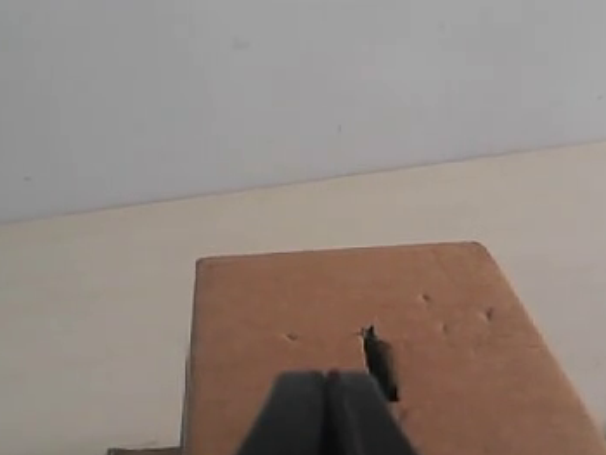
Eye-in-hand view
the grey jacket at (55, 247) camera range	Can't see any grey jacket.
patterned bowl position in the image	Not found.
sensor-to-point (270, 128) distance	68 centimeters.
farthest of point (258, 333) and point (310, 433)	Point (258, 333).
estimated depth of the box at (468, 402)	29 centimeters.
